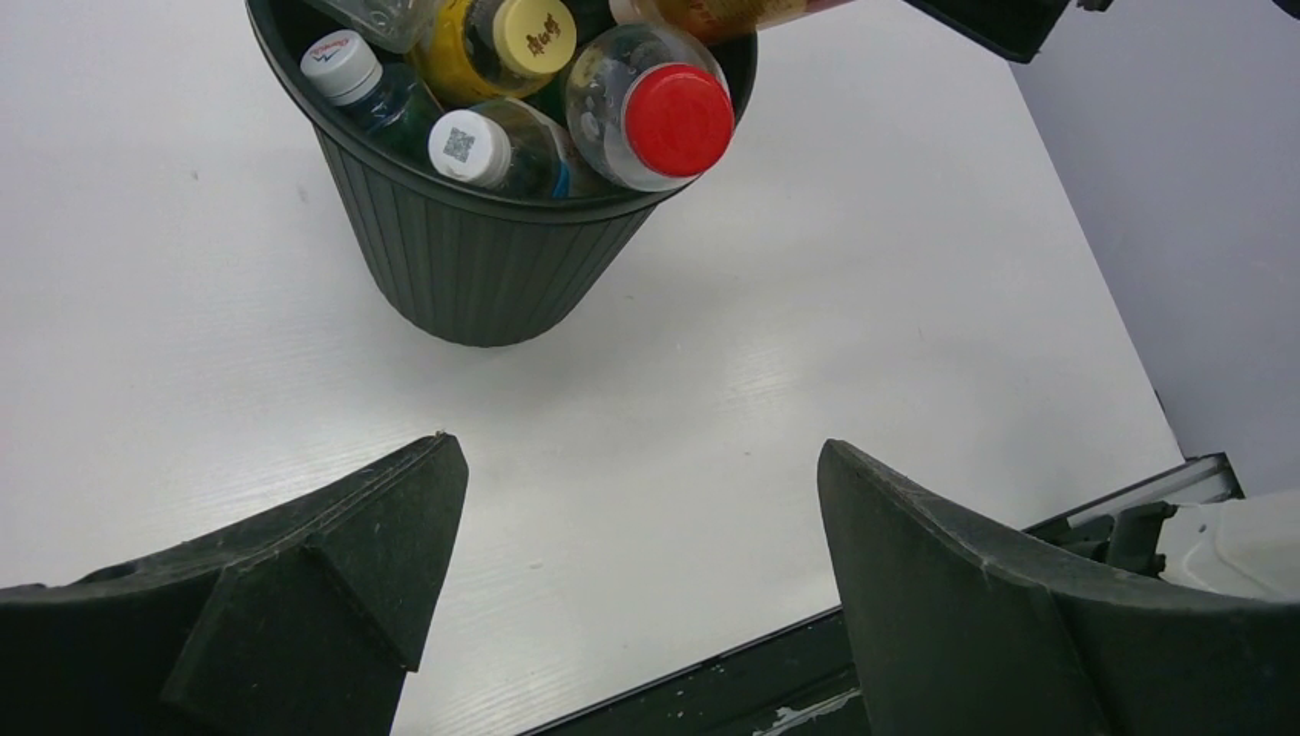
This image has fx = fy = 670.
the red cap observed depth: 7 inches
